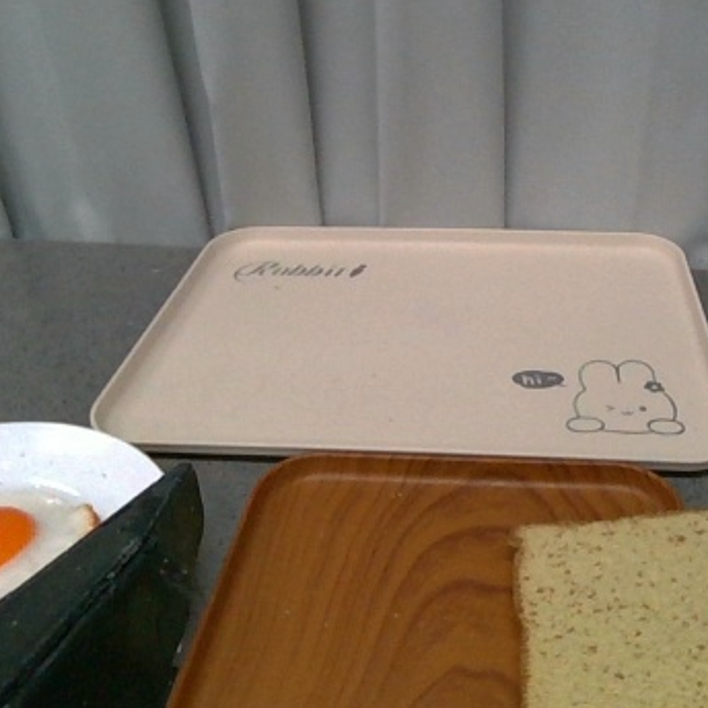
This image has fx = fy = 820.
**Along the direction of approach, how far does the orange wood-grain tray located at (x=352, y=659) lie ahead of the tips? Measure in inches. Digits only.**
6.0

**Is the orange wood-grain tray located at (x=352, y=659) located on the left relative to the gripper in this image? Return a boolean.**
true

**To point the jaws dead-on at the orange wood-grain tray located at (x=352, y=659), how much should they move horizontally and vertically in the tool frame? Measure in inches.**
left: 2.1 / down: 9.5

